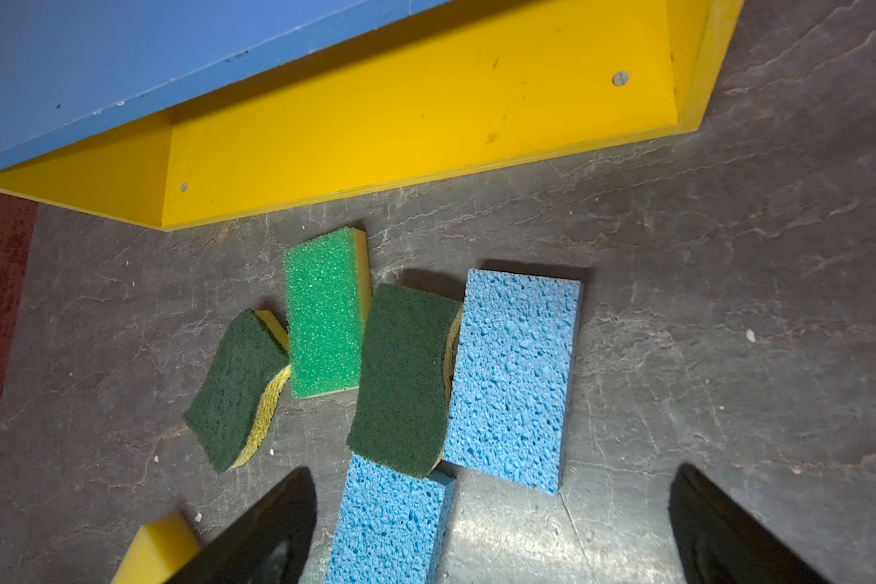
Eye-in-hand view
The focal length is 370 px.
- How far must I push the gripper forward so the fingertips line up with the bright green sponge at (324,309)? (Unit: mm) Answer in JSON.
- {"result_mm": 182}
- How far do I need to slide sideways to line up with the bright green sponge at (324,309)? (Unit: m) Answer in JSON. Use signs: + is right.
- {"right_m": -0.122}
